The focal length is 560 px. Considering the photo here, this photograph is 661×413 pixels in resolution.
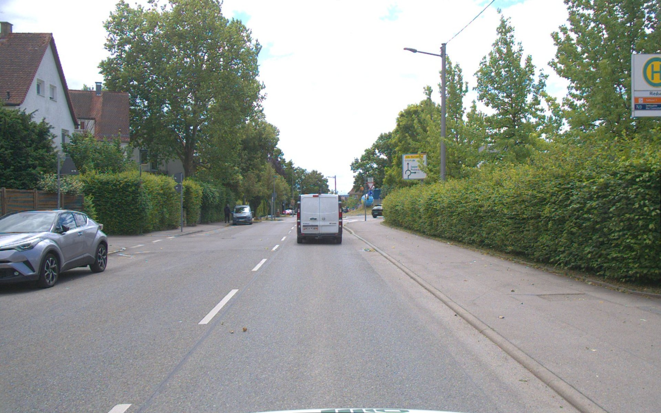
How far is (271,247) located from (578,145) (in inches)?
427

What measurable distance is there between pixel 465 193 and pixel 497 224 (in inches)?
138

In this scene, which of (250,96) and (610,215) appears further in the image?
(250,96)

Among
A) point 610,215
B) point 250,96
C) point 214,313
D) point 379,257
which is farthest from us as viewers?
point 250,96

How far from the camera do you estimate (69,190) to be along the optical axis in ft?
69.7

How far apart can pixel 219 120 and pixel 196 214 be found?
52.2ft

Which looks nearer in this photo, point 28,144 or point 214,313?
point 214,313

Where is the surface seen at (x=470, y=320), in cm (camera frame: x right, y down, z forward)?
(180, 150, 744)

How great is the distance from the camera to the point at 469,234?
19.2 metres

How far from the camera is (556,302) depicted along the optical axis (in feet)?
27.0

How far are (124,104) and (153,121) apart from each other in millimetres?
6411

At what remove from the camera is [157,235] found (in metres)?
28.3

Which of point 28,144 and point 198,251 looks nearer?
point 198,251

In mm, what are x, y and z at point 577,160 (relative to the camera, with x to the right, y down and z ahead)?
(4705, -798, 10839)

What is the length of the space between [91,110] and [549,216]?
1892 inches

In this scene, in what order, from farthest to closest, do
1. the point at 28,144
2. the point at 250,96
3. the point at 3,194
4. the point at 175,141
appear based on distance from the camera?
the point at 250,96 > the point at 175,141 > the point at 28,144 > the point at 3,194

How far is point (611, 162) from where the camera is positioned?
9683 millimetres

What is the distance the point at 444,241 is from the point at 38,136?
15.6 metres

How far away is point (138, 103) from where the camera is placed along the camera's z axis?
205 feet

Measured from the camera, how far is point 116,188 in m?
29.0

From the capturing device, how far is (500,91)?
21585 mm

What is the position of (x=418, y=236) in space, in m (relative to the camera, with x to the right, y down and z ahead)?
(3.58, 1.37, 24.01)

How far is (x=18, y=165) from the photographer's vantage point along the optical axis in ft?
64.7
